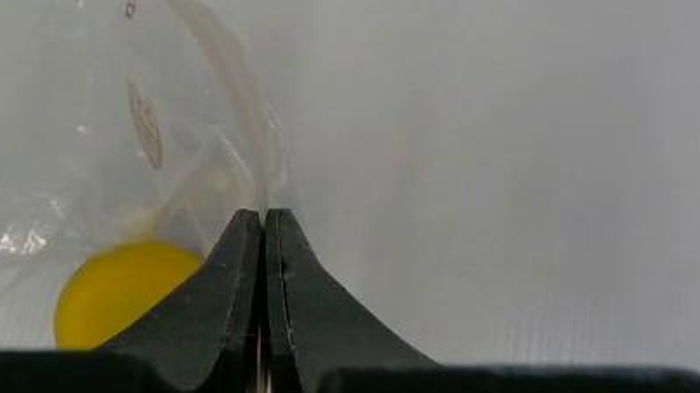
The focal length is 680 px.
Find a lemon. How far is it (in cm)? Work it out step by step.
Pixel: (120, 282)
Endpoints: (55, 336), (168, 244)
Apparent span = √((168 − 55)² + (336 − 244)²) = 146 px
Actual span ≈ 6.5 cm
Depth = focal length × actual span / apparent span = 680 × 6.5 / 146 = 30.3 cm
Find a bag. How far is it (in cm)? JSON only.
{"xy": [44, 108], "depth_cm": 36.7}
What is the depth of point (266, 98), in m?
0.35
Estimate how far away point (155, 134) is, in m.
0.35
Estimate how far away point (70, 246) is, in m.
0.34
